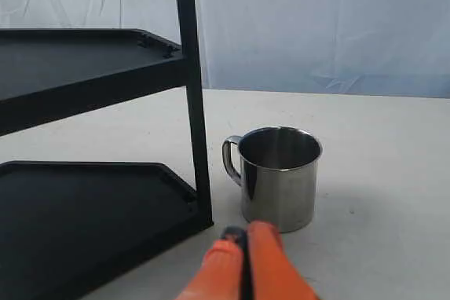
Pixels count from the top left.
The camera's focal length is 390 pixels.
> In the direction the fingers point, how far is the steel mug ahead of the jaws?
22.4 centimeters forward.
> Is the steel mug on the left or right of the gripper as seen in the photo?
right
